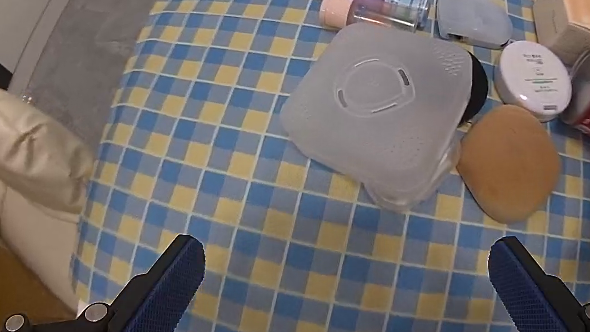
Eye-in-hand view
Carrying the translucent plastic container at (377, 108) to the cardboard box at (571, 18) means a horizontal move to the right in the frame.
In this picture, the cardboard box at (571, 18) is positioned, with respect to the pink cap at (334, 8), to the right.
